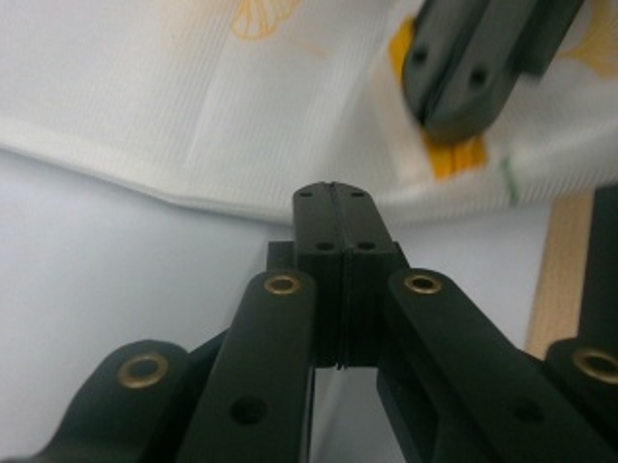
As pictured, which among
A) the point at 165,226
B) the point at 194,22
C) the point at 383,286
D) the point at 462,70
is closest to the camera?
the point at 383,286

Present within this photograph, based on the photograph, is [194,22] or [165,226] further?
[194,22]

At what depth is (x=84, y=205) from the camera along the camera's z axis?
0.113 m

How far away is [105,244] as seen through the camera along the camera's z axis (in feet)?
0.357

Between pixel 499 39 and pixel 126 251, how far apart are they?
100mm

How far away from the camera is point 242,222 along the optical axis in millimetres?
113

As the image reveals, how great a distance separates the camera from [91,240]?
4.29 inches

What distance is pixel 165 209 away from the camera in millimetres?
114

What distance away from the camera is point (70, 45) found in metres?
0.131

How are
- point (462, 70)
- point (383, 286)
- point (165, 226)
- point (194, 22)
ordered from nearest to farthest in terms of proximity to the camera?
1. point (383, 286)
2. point (462, 70)
3. point (165, 226)
4. point (194, 22)

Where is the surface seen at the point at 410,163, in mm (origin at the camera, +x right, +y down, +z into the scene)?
(26, -18, 108)

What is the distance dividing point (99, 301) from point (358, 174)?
2.84 inches

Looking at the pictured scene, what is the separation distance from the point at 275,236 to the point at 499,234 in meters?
0.061

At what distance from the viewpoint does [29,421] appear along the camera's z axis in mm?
89

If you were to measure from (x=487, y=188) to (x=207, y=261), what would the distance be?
7.7 cm

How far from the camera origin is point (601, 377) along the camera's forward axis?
0.047 m

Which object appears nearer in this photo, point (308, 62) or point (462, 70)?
point (462, 70)

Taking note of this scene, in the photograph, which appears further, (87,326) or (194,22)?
(194,22)

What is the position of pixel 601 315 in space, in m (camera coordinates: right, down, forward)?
(0.082, 0.024, 0.119)

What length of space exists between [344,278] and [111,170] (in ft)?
0.275

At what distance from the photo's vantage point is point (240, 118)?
0.413ft

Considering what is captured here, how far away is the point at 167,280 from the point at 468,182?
0.272ft

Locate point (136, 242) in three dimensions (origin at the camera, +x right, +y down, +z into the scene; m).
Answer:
(-0.046, 0.003, 0.110)
